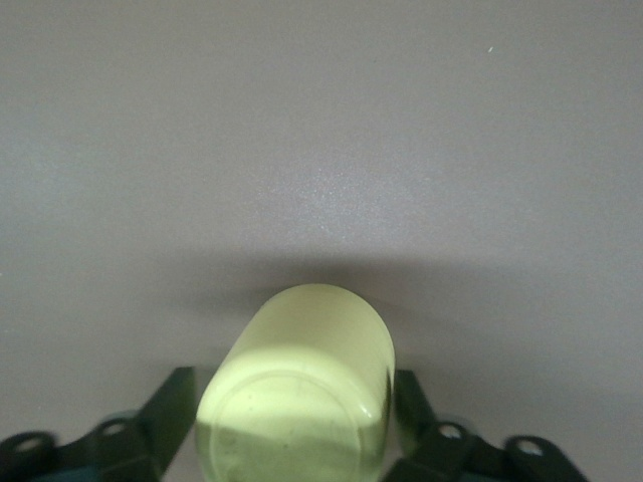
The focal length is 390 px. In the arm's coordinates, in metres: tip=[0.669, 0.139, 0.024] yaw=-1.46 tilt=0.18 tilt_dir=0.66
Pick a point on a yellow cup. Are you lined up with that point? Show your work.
Yellow cup: at (293, 407)
Going straight down, the gripper lands at: (298, 384)
Offset right in the picture ≈ 0.008 m
Offset up in the picture ≈ 0.013 m (measured parallel to the ground, though from here the point appears below the landing spot)
Picture right, in the arm's axes = (cos(yaw), sin(yaw)) = (cos(-1.46), sin(-1.46)) = (0.111, -0.994)
Picture up, in the arm's axes = (-sin(yaw), cos(yaw)) = (0.994, 0.111)
Move = offset right * picture right + offset up * picture up = 0.008 * (0.111, -0.994) + 0.013 * (0.994, 0.111) = (0.014, -0.007) m
Goal = tip + move = (0.669, 0.139) + (0.014, -0.007) = (0.683, 0.132) m
Distance to move = sqrt(0.014^2 + (-0.007)^2) = 0.016 m
Lined up (within 0.02 m)? 0.016 < 0.02, so yes
